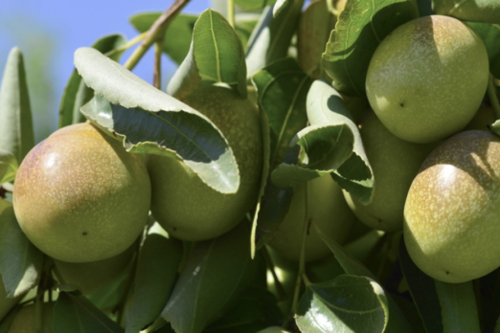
Along whichever side is longest, how long is the green leaf at pixel (x=157, y=121)?
(a) 1 in
(b) 2 in
(c) 3 in
Answer:
b
